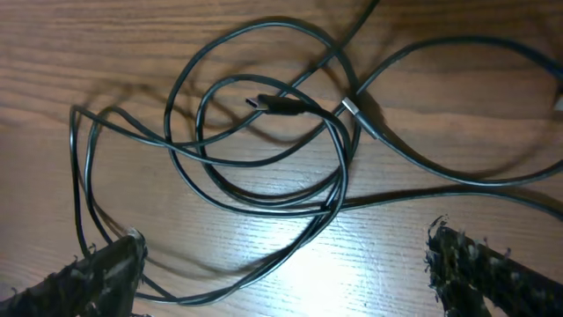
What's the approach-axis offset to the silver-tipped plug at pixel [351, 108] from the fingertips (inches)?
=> 4.3 inches
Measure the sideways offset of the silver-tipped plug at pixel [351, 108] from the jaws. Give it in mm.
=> right by 46 millimetres
